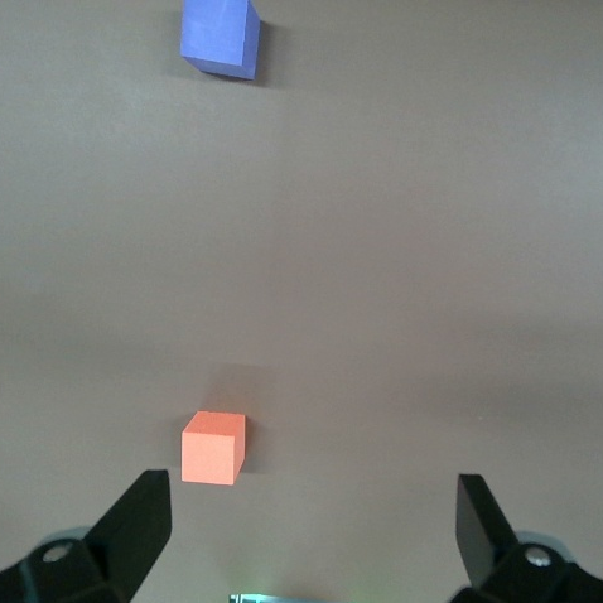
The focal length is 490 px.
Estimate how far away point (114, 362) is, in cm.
59.7
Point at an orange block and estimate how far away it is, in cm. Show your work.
Position in the image: (215, 448)
Edge pixels: (213, 411), (213, 483)
Size in pixels = 483 - 411 = 72 px
Real size ≈ 8.5 cm
Depth = focal length * real size / size in pixels = 490 * 8.5 / 72 = 57.8 cm
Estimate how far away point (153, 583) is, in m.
0.671
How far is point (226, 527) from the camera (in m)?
0.650
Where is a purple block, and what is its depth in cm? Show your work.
Position in the image: (220, 37)
Edge pixels: (180, 36), (258, 40)
Size in pixels = sqrt((258 - 180)^2 + (40 - 36)^2) = 78 px
Real size ≈ 7.7 cm
Depth = focal length * real size / size in pixels = 490 * 7.7 / 78 = 48.4 cm
